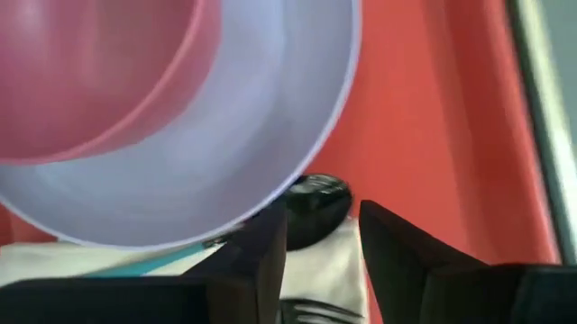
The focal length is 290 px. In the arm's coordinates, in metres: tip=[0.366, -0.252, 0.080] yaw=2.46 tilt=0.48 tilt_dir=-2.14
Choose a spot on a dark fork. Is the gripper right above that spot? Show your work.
Dark fork: at (301, 310)
Spot straight below the gripper: (317, 206)
Offset right in the picture ≈ -0.009 m
Offset up in the picture ≈ -0.063 m
Picture right, in the arm's axes = (cos(yaw), sin(yaw)) = (cos(2.46), sin(2.46)) = (-0.777, 0.630)
Picture up, in the arm's axes = (-sin(yaw), cos(yaw)) = (-0.630, -0.777)
Move = offset right × picture right + offset up × picture up = -0.009 × (-0.777, 0.630) + (-0.063) × (-0.630, -0.777) = (0.047, 0.043) m
Target = tip + move = (0.366, -0.252) + (0.047, 0.043) = (0.413, -0.209) m
Distance to move = √(0.047² + 0.043²) = 0.064 m
Lined up (within 0.02 m)? 0.064 ≥ 0.02, so no
